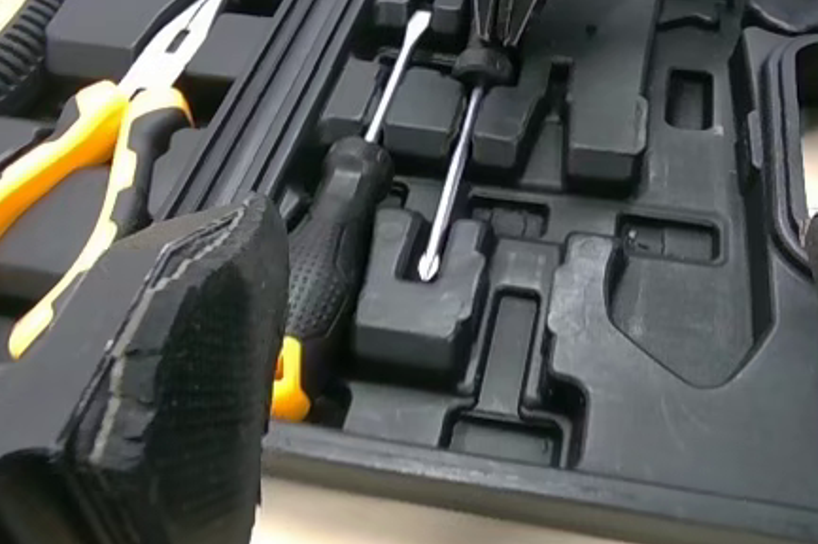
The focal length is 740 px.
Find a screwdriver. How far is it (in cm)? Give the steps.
Position in the image: (327, 246)
Opposite edges: (311, 202), (373, 220)
Size in the image = sqrt((373 - 311)^2 + (220 - 202)^2) = 65 px
Real size: about 1.7 cm
Distance = focal length * real size / size in the image = 740 * 1.7 / 65 = 19.4 cm
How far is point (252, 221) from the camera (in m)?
0.086
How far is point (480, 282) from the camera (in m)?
0.191
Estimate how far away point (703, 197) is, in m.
0.218
